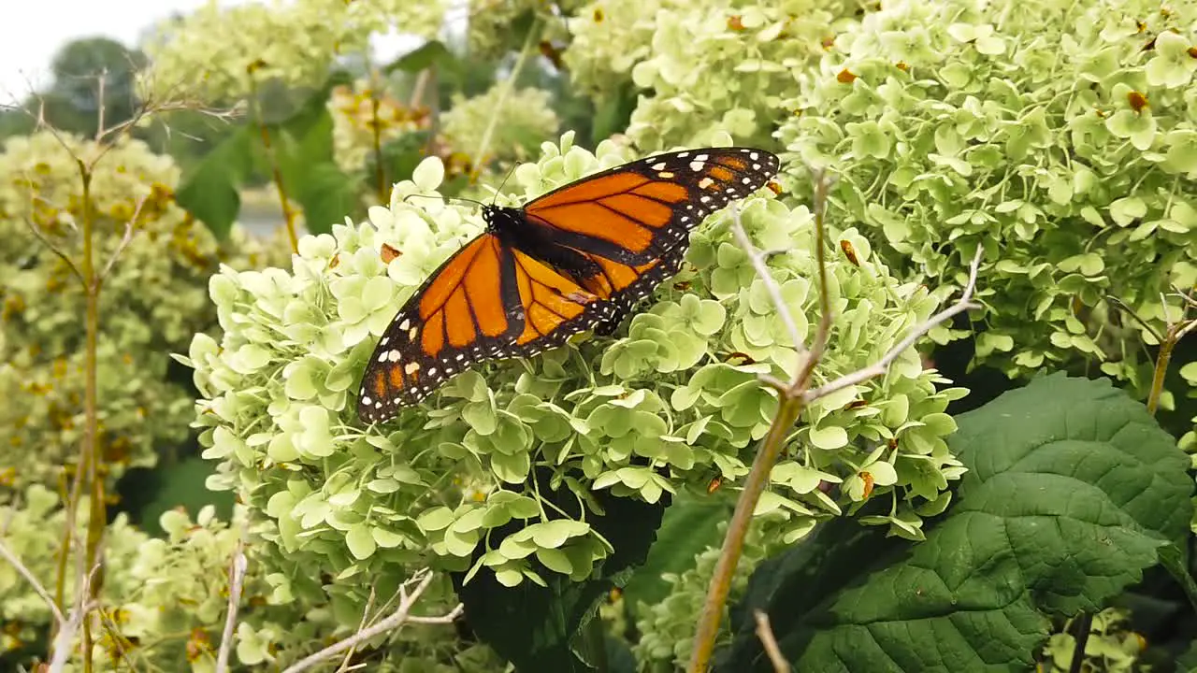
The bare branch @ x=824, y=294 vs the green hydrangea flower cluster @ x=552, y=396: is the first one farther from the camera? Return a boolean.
False
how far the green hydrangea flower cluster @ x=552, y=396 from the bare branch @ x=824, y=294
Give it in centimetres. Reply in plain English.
The direct distance between the green hydrangea flower cluster @ x=552, y=396 and the bare branch @ x=824, y=294 works out to 10.3 cm.
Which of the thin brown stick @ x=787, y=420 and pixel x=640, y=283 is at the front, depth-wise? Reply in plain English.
Between the thin brown stick @ x=787, y=420 and pixel x=640, y=283, the one closer to the camera is the thin brown stick @ x=787, y=420.
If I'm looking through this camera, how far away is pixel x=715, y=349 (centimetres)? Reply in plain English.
The photo places pixel x=715, y=349 at a depth of 34.6 cm.
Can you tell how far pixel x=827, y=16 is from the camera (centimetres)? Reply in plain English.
The z-distance from the camera to pixel x=827, y=16 is 48.1 cm.
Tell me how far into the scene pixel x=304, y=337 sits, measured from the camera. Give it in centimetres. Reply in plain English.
Measured from the camera, pixel x=304, y=337 is 36.1 cm away.
